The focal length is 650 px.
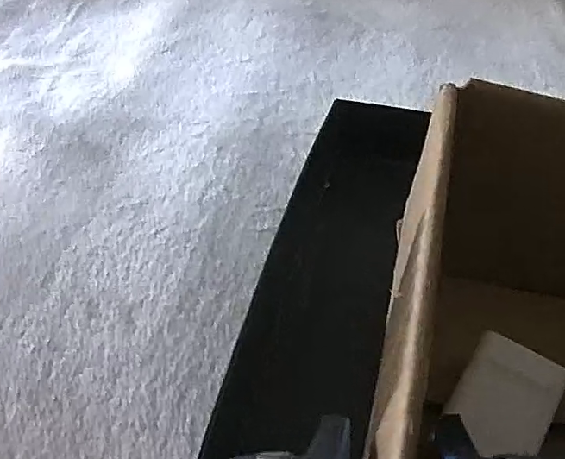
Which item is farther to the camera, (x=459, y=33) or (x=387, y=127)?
(x=459, y=33)

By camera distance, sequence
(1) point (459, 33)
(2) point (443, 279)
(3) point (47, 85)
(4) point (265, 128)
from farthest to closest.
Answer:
(1) point (459, 33) > (3) point (47, 85) > (4) point (265, 128) > (2) point (443, 279)

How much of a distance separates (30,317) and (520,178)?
217mm

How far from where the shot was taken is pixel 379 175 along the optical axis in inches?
13.14

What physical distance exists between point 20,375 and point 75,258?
0.071m

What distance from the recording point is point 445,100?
21.0 centimetres

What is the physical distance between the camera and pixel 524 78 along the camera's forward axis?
1.513ft

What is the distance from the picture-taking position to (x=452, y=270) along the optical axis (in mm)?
273

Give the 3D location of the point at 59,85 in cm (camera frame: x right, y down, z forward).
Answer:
(-16.7, -10.6, 44.7)

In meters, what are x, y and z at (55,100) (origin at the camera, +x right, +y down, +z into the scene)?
(-0.162, -0.091, 0.429)

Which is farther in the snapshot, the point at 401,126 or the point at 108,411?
the point at 401,126

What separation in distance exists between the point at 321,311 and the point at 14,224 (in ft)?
0.569

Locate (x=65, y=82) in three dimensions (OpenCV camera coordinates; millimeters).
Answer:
(-164, -110, 454)

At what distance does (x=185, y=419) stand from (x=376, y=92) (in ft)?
0.916

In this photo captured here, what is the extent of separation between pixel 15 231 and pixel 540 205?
0.255m

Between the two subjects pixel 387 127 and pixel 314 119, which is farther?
pixel 314 119

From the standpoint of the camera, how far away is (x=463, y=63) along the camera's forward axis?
47.7 cm

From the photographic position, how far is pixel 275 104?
41.8 cm

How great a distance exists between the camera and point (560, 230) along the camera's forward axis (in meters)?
0.245

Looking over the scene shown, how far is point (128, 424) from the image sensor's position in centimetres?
23.5

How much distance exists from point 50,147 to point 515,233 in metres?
0.277

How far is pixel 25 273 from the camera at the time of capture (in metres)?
0.295

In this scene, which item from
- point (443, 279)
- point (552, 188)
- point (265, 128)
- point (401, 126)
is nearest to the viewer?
point (552, 188)
